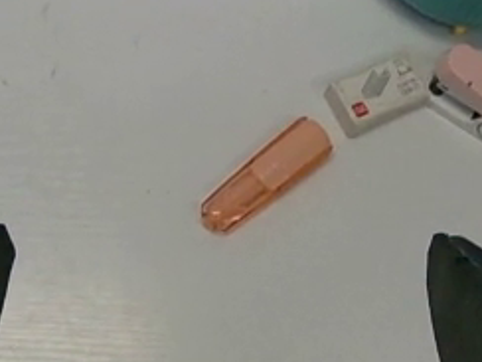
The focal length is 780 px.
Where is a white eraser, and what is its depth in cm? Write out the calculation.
Position in the image: (374, 95)
Edge pixels: (335, 114), (423, 72)
Apparent span = sqrt((423 - 335)^2 + (114 - 72)^2) = 98 px
Physical span: about 5.8 cm
Depth = focal length * physical span / apparent span = 780 * 5.8 / 98 = 46.2 cm
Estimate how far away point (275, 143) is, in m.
0.428
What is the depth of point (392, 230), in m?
0.435
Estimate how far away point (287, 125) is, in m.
0.446
